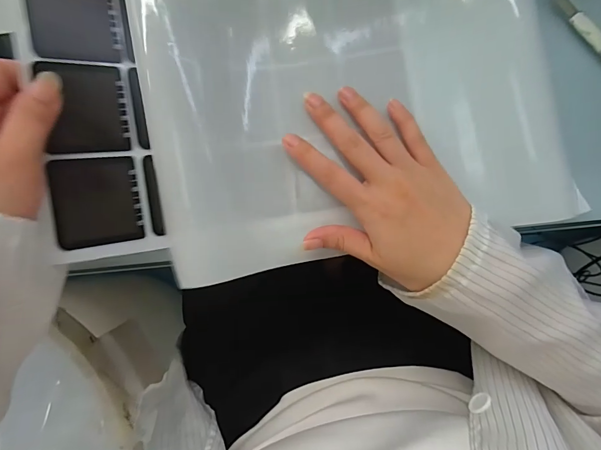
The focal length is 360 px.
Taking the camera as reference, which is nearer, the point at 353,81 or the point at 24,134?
the point at 24,134

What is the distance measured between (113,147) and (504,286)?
0.26m

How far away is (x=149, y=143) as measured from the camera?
24.4 centimetres

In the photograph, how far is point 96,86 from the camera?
0.23m

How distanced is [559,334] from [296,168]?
20.5 cm

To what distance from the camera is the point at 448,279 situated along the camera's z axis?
0.743 feet

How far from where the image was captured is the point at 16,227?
181mm

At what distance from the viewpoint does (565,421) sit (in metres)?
0.26

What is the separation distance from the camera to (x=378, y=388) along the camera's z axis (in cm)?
33.2

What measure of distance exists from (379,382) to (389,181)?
19.9cm

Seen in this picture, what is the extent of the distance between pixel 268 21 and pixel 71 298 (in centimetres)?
59.2

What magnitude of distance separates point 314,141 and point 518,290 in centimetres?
17.1

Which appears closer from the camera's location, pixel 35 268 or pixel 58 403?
pixel 35 268

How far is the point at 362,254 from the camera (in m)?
0.26

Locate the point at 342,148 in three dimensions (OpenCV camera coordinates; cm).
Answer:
(3.0, -5.7, 25.8)

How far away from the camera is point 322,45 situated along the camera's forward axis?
278mm

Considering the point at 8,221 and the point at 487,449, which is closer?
the point at 8,221

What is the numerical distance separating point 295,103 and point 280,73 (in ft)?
0.08

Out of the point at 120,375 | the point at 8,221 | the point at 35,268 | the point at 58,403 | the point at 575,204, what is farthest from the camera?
the point at 58,403

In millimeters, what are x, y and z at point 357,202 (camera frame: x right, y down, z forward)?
(40, -17, 250)

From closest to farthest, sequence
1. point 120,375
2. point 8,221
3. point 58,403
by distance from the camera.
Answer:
point 8,221, point 120,375, point 58,403

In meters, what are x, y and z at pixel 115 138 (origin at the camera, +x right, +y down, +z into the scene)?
(-0.120, -0.058, 0.234)

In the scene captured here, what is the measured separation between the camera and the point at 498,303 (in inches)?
8.85
